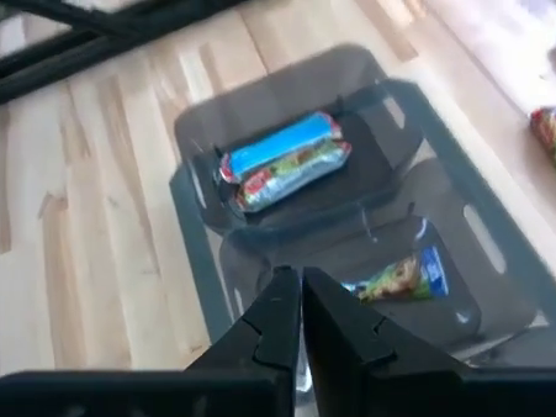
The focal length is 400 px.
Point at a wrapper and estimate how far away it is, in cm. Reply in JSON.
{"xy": [316, 128], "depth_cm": 41.6}
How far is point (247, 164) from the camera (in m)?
0.404
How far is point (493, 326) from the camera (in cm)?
32.4
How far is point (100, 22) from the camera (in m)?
0.516
